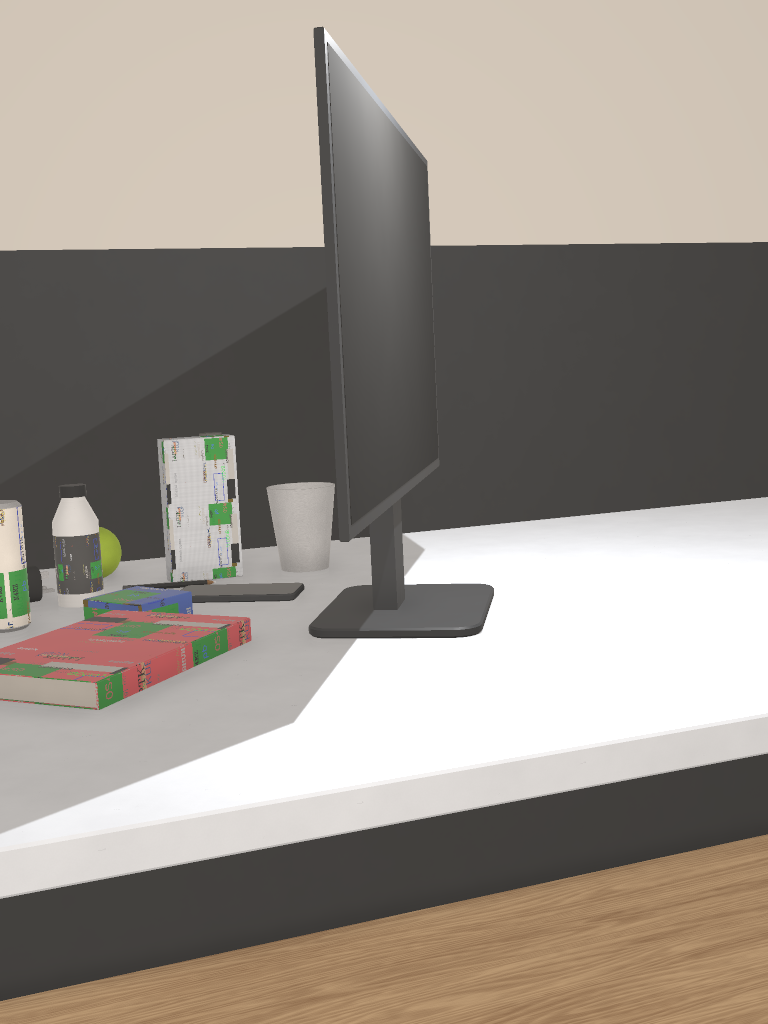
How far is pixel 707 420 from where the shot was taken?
214.4 cm

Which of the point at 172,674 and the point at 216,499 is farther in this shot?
the point at 216,499

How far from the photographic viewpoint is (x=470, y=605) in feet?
3.956

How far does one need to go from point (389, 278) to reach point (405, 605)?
333 millimetres

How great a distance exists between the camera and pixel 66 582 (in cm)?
133.8

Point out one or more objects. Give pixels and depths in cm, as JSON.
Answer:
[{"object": "box", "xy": [200, 507], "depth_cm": 146.1}, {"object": "book", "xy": [113, 656], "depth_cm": 100.5}]

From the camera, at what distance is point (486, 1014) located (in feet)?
5.609

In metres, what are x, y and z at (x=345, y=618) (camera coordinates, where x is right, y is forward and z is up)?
(-0.038, 1.172, -0.106)

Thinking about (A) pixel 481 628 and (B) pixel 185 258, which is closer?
(A) pixel 481 628

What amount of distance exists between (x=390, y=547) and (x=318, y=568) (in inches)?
12.89

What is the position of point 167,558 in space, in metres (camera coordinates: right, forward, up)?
(-0.271, 1.475, -0.058)

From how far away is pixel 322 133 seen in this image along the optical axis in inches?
34.33

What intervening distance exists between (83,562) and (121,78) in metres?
3.046

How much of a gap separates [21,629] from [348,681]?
1.429 feet

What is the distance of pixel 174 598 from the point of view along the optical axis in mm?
1244

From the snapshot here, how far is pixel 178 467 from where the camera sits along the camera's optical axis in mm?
1445

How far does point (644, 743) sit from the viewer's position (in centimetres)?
80.7

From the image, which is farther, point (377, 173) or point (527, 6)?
point (527, 6)
